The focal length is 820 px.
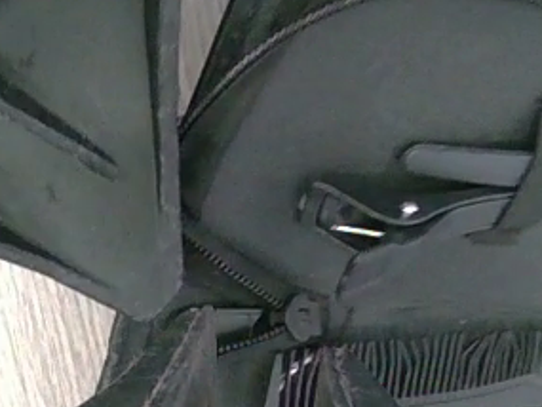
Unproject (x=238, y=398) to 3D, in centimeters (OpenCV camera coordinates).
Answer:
(-0.9, 5.5, 22.6)

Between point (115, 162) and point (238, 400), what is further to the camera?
point (238, 400)

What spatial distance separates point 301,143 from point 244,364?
0.069 m

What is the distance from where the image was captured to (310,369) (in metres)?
0.224

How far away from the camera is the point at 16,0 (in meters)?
0.124

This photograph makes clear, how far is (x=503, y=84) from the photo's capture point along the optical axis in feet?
0.637

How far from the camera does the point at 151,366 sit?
0.402 feet

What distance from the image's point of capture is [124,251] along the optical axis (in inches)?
6.08

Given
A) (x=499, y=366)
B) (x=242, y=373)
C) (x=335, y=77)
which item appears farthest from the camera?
(x=499, y=366)

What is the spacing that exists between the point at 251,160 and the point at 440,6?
0.052 m

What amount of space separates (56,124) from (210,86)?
0.137 ft

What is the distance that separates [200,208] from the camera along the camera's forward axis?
7.29 inches

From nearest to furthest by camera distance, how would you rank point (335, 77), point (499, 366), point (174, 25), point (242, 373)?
point (174, 25), point (335, 77), point (242, 373), point (499, 366)

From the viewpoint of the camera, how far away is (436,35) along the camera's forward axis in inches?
7.13

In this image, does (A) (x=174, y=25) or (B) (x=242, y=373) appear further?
(B) (x=242, y=373)

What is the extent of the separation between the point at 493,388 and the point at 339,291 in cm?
7.0

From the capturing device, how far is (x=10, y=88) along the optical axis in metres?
0.129

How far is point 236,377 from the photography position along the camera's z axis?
22.2cm

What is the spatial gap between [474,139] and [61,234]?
0.103 metres

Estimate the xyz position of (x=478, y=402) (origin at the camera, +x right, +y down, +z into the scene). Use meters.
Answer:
(0.064, 0.061, 0.249)

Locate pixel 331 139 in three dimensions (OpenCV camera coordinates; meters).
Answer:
(0.014, -0.014, 0.186)

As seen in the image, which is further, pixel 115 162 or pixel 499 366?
pixel 499 366
